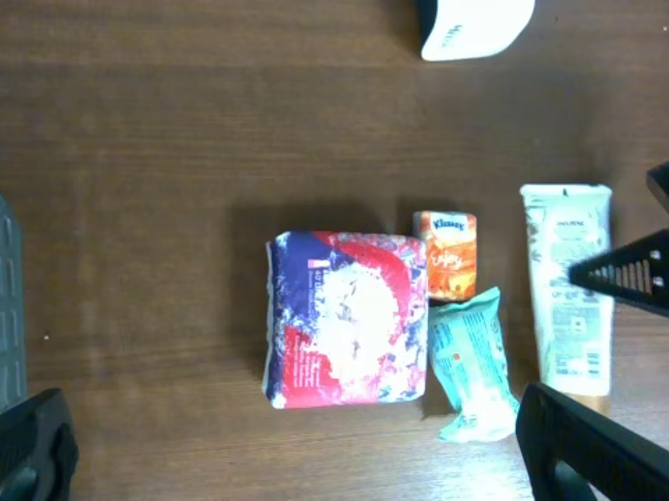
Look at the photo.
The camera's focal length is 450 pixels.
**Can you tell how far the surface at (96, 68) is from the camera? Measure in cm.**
37.4 cm

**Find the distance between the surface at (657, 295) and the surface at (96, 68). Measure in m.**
0.492 m

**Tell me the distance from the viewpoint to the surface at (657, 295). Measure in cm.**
36.6 cm

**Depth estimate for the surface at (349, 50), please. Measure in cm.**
42.5 cm

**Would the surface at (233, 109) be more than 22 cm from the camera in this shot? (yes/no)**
yes

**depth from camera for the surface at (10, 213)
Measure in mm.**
343 mm

